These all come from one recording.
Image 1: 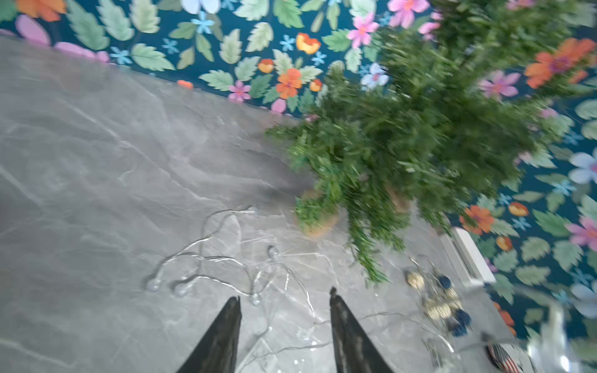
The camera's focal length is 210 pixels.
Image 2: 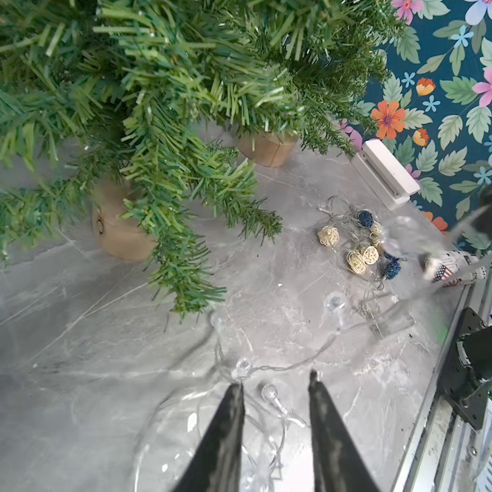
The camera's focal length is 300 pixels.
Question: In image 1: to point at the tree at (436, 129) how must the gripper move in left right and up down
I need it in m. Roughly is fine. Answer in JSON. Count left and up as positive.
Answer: {"left_m": -0.16, "up_m": 0.04}

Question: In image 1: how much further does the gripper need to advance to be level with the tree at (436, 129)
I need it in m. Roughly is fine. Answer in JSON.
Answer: {"result_m": 0.16}

